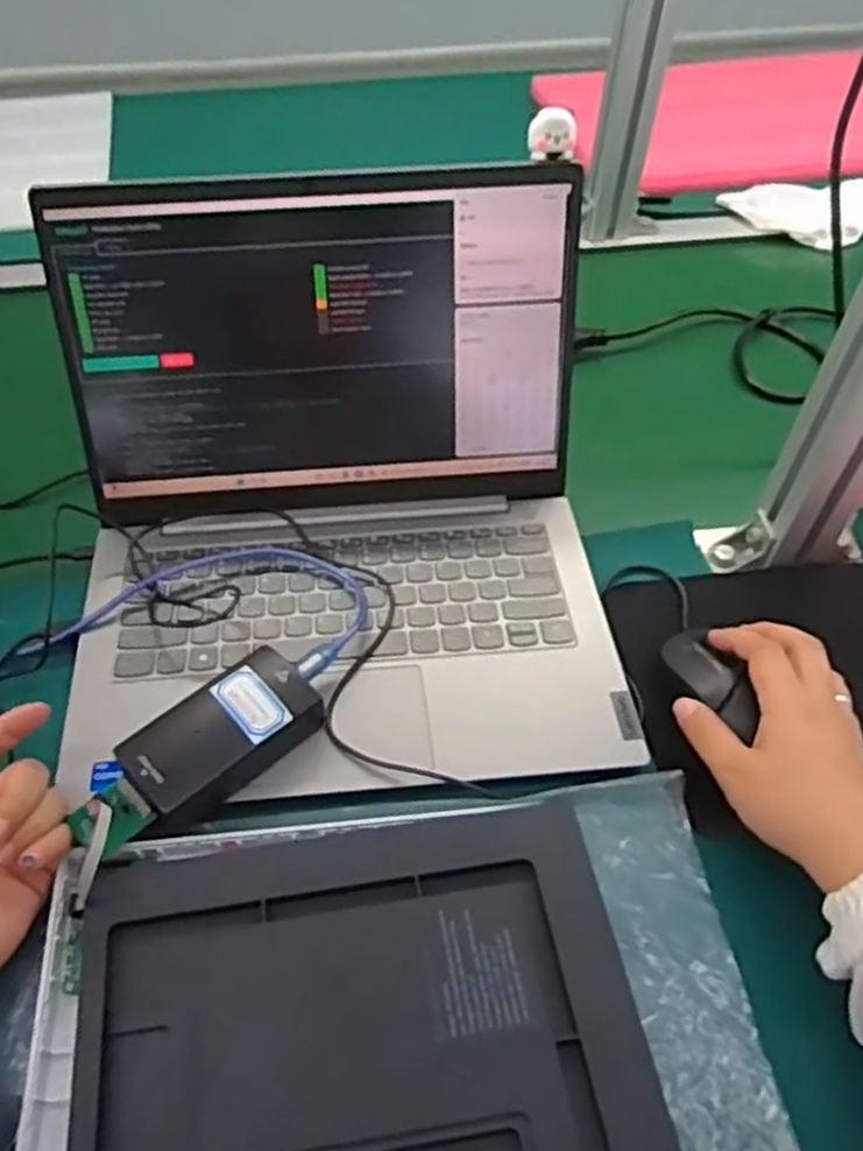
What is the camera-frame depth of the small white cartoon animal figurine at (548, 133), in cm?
50.0
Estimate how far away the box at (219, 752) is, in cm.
46.1
